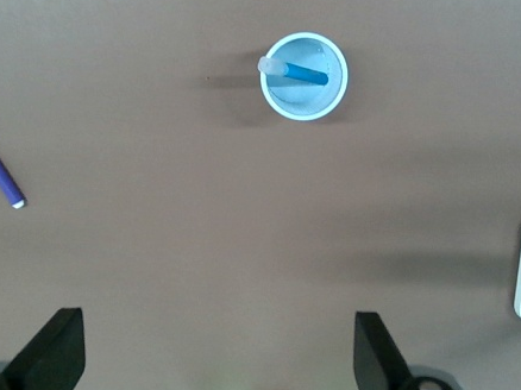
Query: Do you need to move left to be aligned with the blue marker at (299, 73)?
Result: No.
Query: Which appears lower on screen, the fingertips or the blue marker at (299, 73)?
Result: The fingertips.
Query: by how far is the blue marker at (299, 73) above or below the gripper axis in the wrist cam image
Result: Up: 11.0 centimetres.
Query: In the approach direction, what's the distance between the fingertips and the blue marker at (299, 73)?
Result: Approximately 36.6 centimetres.
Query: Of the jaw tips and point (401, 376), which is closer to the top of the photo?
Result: The jaw tips.
